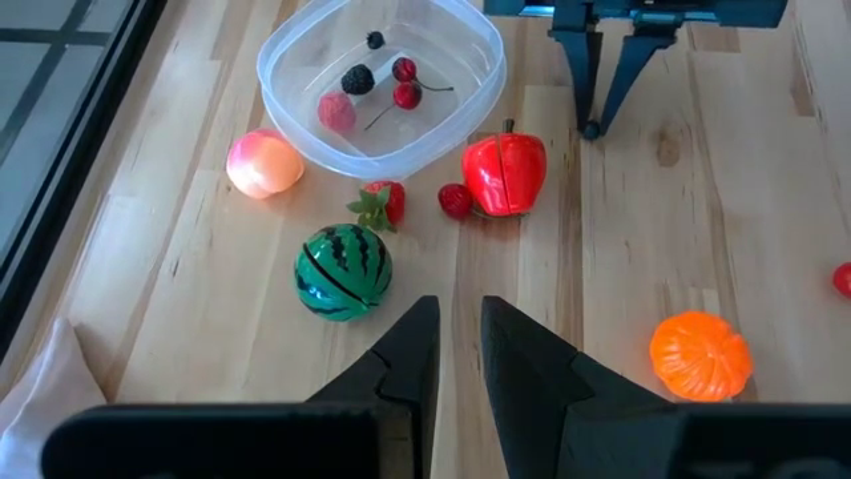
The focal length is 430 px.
How far apart sideways are the gripper tips and the striped green ball, and in what direction, in cm? -> Left by 6.0 centimetres.
How far forward, along the gripper's axis, is the strawberry at 379,208 from the tips of the jaws, in cm? -> 19.5 centimetres.
Sideways adjustment for the strawberry at 379,208, in cm? -> Left by 4.5 centimetres.
20 centimetres forward along the gripper axis — would that still leave it short of the striped green ball? Reply YES or NO. -> NO.
